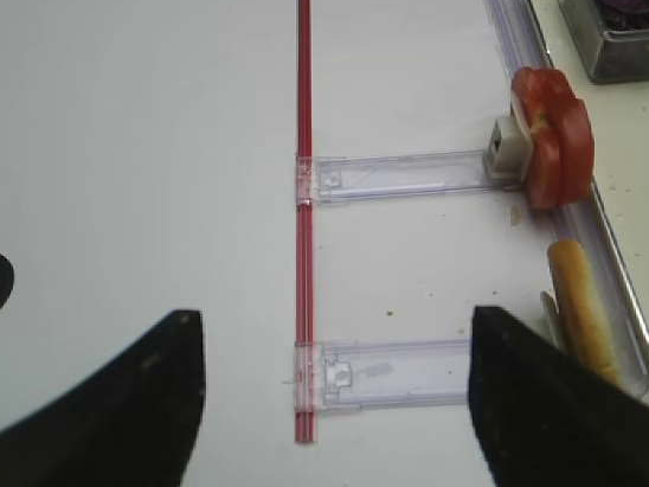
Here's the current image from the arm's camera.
Which one is more in the foreground, the pale bun at pixel (580, 306) or the point at (508, 347)? Tell me briefly.
The point at (508, 347) is closer.
Which one is more in the foreground, the point at (197, 202) or the point at (211, 344)? Tell me briefly.
The point at (211, 344) is closer.
Which one is more in the foreground, the point at (4, 199) or the point at (248, 25)? Tell me briefly.
The point at (4, 199) is closer.
i need the depth for the point at (113, 180)
Tell me briefly.
About 42.4 centimetres.
How far is the point at (81, 98) from where the picture was taken? Tell me briefly.
It's about 47.0 centimetres away.
what's the real distance the point at (197, 202) to the point at (4, 199)
Tell me briefly.
I'd say 14.2 centimetres.
How far would I have to move to get from the pale bun at pixel (580, 306) to the point at (211, 344) in a straight line? Tell me briefly.
I get 20.7 centimetres.
